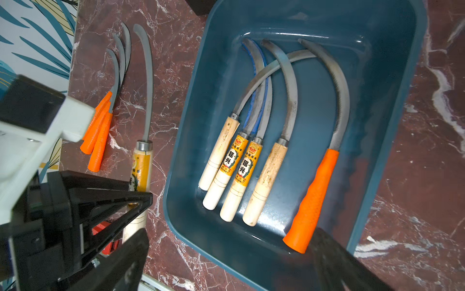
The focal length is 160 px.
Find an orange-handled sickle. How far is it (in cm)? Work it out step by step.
Pixel: (298, 238)
Edges: (292, 248), (338, 154)
Apparent size = sqrt((338 - 292)^2 + (248 - 154)^2) = 105 px
Real size ≈ 14.2 cm
Depth = focal length * real size / apparent size = 160 * 14.2 / 105 = 21.6 cm
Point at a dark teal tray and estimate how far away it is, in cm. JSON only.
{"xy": [370, 33], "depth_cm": 21.5}
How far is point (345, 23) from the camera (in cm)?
22.1
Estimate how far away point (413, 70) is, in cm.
15.9
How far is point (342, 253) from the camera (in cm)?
7.4
